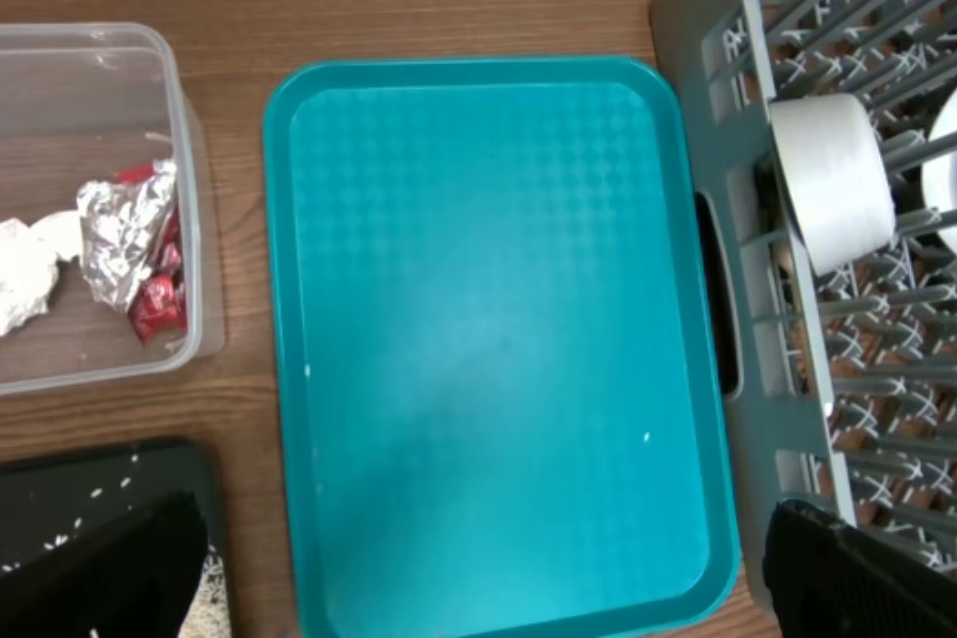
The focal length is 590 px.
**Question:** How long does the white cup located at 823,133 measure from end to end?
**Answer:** Looks like 0.102 meters.

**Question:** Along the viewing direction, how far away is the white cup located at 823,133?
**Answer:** The depth is 0.339 meters.

